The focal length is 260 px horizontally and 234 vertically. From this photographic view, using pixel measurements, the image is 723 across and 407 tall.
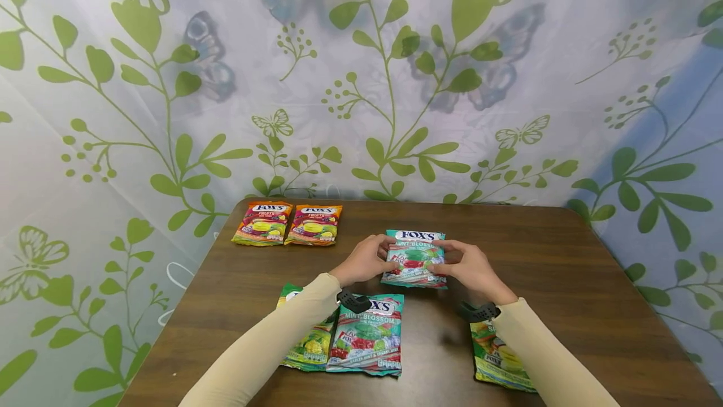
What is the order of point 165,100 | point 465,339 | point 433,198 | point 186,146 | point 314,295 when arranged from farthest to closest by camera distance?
point 433,198 > point 186,146 > point 165,100 > point 465,339 > point 314,295

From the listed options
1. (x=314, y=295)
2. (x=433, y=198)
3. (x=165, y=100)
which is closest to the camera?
(x=314, y=295)

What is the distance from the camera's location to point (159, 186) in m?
0.604

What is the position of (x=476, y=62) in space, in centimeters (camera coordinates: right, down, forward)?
(22.4, -29.4, 49.6)

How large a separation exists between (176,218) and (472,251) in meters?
0.689

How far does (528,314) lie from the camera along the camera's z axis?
1.319 ft

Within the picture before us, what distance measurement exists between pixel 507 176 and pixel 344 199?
482mm

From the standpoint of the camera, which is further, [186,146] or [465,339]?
[186,146]

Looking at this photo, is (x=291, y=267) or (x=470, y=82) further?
(x=291, y=267)

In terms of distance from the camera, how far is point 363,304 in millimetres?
459

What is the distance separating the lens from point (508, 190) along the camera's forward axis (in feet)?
2.520

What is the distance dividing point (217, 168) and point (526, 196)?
899 mm

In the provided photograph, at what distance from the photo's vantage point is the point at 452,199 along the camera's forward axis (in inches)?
30.85

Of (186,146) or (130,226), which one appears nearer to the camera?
(130,226)

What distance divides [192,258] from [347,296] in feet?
1.640

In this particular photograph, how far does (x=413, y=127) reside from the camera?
0.618 metres

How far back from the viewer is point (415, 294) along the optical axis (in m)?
0.601

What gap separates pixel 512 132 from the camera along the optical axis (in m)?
0.618

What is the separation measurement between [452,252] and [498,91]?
0.379 meters

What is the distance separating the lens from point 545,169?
0.695 m

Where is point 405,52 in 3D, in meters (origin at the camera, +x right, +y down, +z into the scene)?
(0.093, -0.322, 0.508)

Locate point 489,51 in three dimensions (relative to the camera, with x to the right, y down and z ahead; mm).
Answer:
(239, -305, 477)

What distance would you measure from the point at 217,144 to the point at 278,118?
7.52 inches
